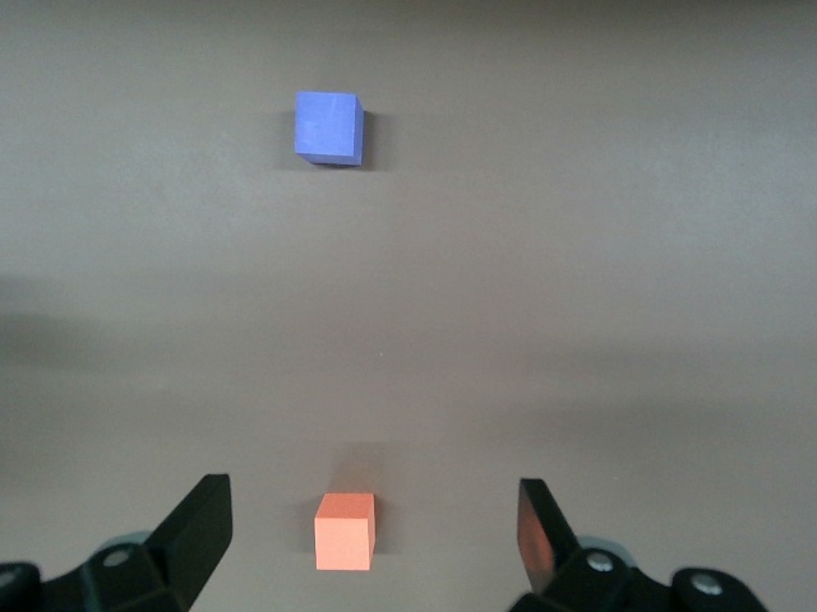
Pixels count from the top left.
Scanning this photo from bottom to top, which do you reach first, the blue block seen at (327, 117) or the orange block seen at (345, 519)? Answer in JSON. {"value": "the orange block"}
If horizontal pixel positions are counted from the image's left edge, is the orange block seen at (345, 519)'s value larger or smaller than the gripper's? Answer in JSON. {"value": "smaller"}
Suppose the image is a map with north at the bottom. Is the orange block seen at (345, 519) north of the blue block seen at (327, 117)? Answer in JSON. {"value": "yes"}
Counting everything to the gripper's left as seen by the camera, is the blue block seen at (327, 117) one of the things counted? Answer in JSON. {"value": "yes"}
